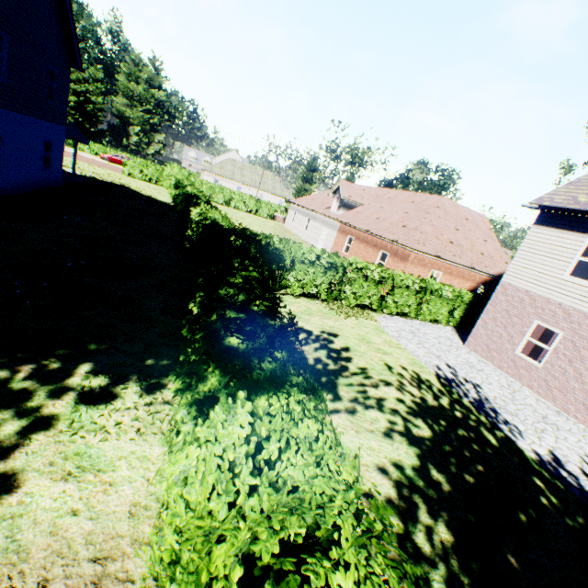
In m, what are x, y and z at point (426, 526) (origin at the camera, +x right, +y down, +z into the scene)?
(2.05, 3.59, 4.53)

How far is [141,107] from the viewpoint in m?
72.2

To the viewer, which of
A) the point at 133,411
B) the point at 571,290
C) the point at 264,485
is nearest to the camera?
the point at 264,485

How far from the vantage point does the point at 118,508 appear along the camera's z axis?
3.44 metres

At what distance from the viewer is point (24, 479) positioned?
3412 mm

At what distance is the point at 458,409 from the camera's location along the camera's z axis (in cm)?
834

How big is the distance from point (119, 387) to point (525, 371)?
1429 centimetres

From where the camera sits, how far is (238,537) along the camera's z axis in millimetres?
1602

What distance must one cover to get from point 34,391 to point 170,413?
2016mm

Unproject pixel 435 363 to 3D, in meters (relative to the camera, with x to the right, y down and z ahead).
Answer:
(5.30, 2.61, 11.05)

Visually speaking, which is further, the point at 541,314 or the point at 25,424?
the point at 541,314

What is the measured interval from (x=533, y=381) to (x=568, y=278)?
4203 mm

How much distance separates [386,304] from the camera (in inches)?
589

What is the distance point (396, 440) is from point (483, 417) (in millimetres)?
3921

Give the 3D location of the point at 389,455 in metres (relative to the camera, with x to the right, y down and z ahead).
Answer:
(1.85, 3.14, 5.72)

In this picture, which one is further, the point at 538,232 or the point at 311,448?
the point at 538,232

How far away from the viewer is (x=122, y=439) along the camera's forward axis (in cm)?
425

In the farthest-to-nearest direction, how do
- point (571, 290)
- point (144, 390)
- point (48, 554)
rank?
point (571, 290) → point (144, 390) → point (48, 554)

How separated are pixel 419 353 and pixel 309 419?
9926 mm

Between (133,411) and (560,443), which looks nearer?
(133,411)

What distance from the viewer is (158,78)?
71.3 m

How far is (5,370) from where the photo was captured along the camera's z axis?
4.68 metres

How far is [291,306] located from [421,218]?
14.9m
